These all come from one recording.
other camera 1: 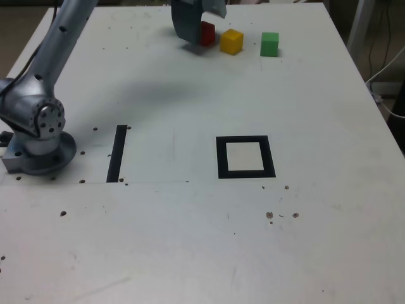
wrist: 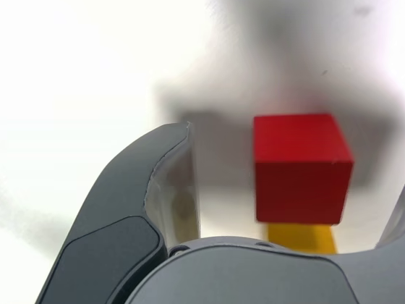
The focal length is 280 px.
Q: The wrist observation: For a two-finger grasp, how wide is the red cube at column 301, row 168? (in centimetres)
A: 3.9
